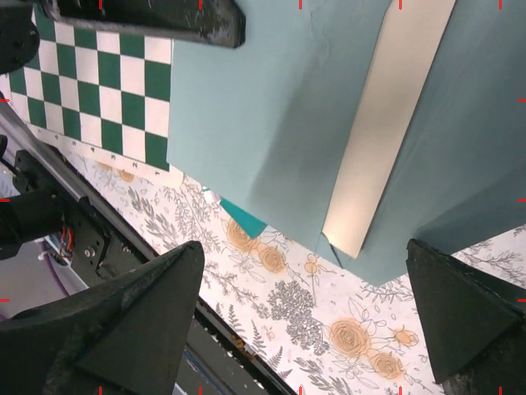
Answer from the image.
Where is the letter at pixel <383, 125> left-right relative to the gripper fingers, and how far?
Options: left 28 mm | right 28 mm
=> right 28 mm
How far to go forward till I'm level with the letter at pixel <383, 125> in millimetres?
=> 23 mm
